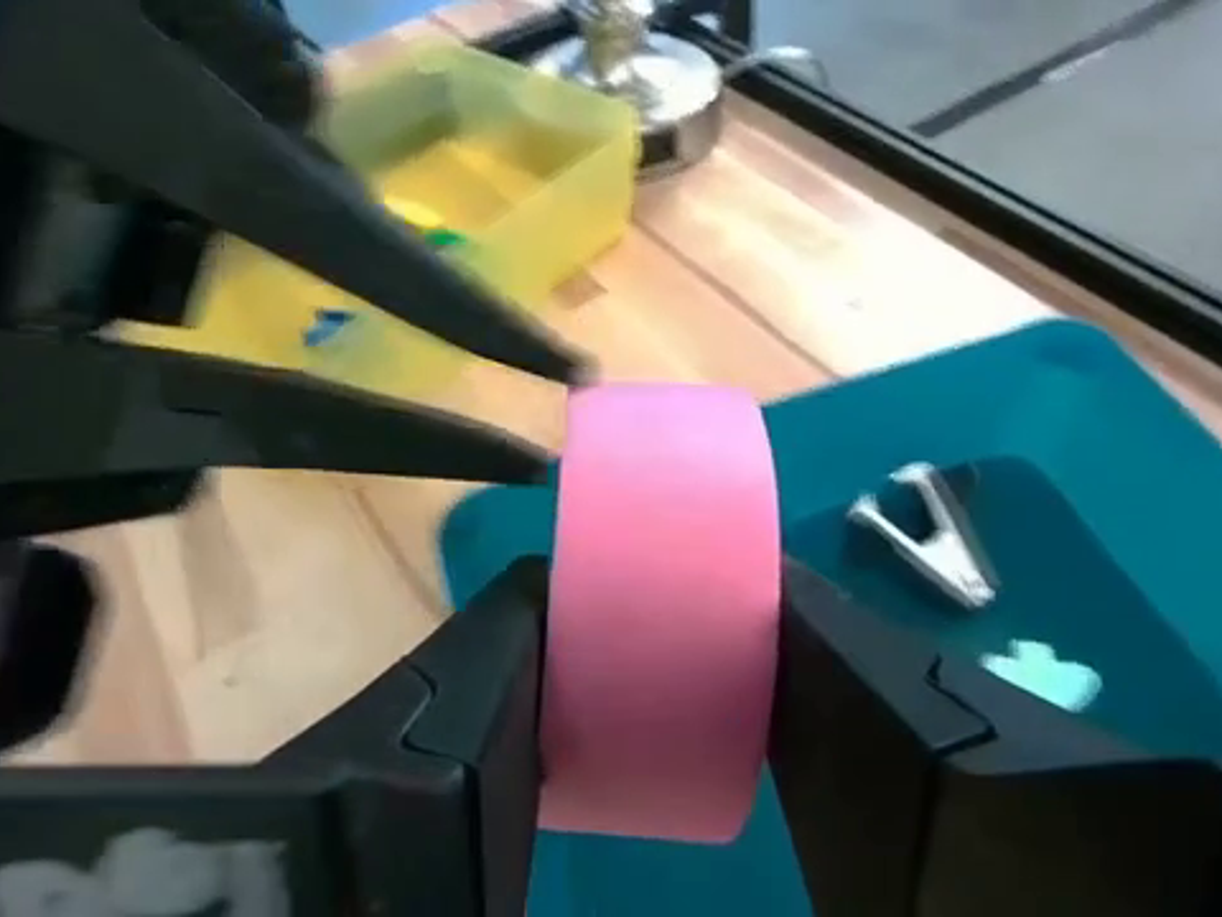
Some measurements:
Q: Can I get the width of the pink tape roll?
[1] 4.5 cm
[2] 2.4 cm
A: 2
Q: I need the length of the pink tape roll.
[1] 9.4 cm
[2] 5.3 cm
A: 2
